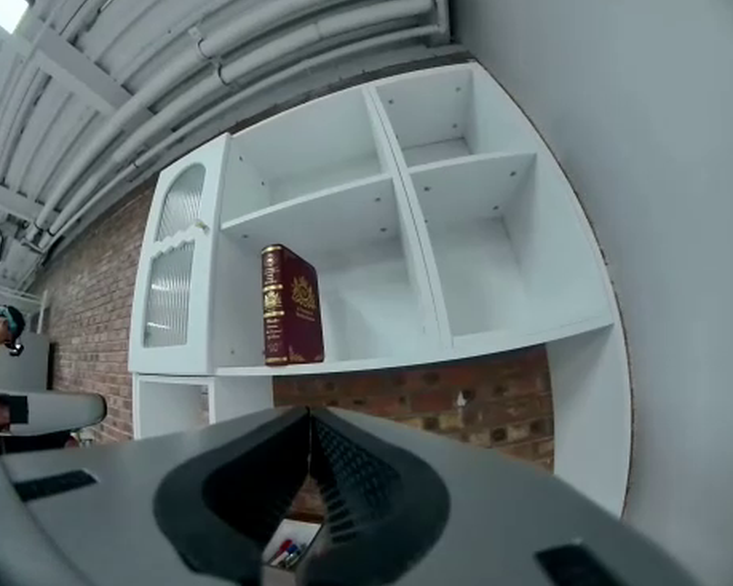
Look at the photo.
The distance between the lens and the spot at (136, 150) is 938 mm.
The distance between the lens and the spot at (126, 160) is 965 mm.
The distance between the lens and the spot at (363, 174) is 705 mm.
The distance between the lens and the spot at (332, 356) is 600 mm.
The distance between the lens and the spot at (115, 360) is 805 mm.
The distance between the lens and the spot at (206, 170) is 502 mm.
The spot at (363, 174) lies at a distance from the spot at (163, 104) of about 1532 mm.
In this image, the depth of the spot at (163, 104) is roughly 959 mm.
